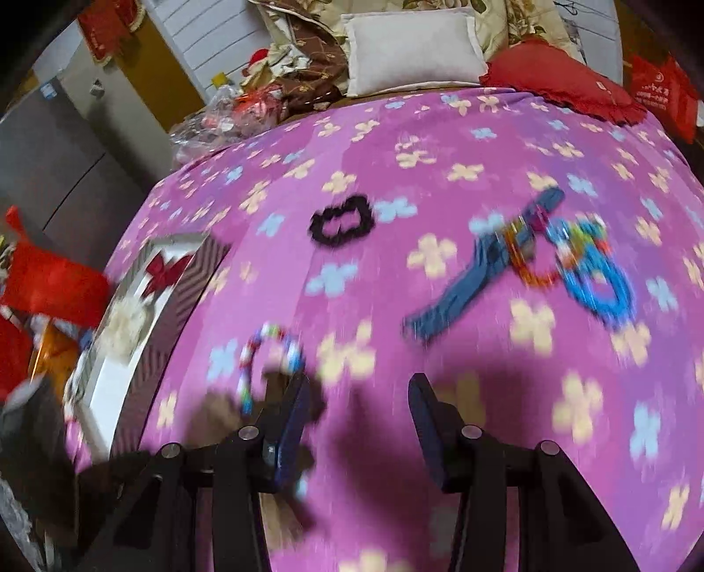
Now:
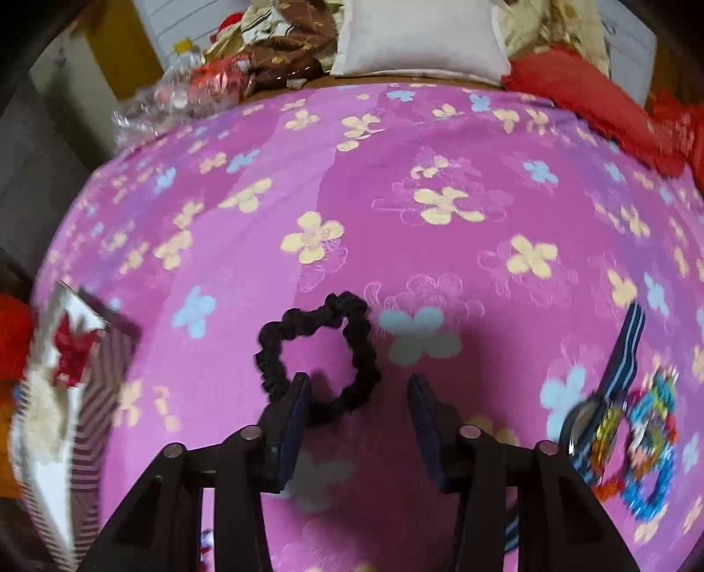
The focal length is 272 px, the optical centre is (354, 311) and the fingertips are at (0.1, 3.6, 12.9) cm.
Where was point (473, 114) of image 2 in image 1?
[435, 107]
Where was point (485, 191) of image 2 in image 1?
[439, 149]
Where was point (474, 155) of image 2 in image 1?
[437, 131]
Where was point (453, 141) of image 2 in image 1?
[423, 126]
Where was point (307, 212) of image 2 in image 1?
[335, 172]
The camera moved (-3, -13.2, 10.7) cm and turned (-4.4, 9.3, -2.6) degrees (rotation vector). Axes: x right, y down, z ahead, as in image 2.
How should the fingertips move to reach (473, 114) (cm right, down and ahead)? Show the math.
In image 1: (435, 107)
Lens distortion: significant, but it mostly cancels in the depth
Without the rotation = (435, 107) rotated by (4.4, -9.3, 2.6) degrees = (402, 84)
Parallax in x = 402 - 473 = -71 px
Pixels from centre = 402 - 354 = 48 px
Depth = (focal length · move right - pixels from centre · move ahead) / parallax = (272 · (-3) - 48 · 10.7) / (-71) = (-816 - 513.6) / (-71) = -1329.6 / (-71) = 18.7 cm
Right of the camera ≈ 11.2 cm
Down from the camera ≈ -18.6 cm
From the fingertips = (right, down, depth) - fingertips = (11.2, -18.6, 18.7) - (0.1, 3.6, 12.9) = (11.1, -22.2, 5.8) cm
If I closed now, would that point be between the fingertips? no
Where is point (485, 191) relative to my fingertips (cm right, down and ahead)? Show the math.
In image 1: (439, 149)
Lens distortion: too large to triangulate
Estimated depth ≈ 17.8 cm
Right of the camera ≈ 10.2 cm
Down from the camera ≈ -9.3 cm
From the fingertips = (right, down, depth) - fingertips = (10.2, -9.3, 17.8) - (0.1, 3.6, 12.9) = (10.1, -12.9, 4.9) cm
If I closed now, would that point be between the fingertips? no
